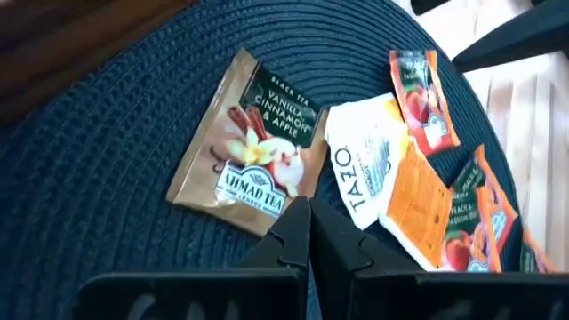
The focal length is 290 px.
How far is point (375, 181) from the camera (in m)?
0.16
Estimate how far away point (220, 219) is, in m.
0.12
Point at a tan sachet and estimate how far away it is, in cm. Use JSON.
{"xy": [250, 167], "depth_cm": 12.8}
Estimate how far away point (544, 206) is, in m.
0.30
